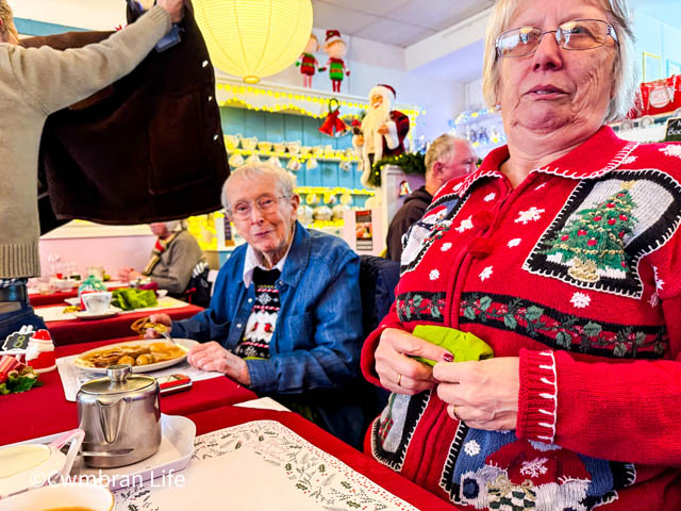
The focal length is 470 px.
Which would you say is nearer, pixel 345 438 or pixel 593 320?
pixel 593 320

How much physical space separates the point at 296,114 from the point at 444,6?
6.91ft

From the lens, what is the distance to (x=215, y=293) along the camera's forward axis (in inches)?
76.0

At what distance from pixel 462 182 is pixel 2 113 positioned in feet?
4.09

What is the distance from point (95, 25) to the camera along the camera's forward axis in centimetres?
475

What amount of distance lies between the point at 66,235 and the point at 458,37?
5.02 m

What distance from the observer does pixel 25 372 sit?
1.17 metres

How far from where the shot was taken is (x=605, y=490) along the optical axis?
0.71 m

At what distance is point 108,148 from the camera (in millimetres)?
1529

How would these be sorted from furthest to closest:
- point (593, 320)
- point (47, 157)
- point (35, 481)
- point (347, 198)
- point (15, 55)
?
point (347, 198) > point (47, 157) > point (15, 55) > point (593, 320) > point (35, 481)

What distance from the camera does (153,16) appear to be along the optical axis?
1338mm

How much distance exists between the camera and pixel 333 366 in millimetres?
1431

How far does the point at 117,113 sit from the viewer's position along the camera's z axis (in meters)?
1.51

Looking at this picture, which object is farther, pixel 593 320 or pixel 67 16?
pixel 67 16

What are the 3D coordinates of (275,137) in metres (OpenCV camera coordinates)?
(-0.79, -1.43, 5.69)

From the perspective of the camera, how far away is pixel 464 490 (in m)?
0.78

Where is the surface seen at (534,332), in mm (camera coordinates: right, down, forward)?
(310, 123, 749)

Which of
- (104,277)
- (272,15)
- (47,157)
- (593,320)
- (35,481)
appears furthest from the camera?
(104,277)

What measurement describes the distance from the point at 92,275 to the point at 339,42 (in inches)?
148

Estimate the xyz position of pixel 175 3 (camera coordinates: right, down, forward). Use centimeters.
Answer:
(-48, -73, 137)

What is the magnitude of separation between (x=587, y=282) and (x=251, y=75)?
261 centimetres

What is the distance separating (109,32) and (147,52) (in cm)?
20

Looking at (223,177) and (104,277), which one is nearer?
(223,177)
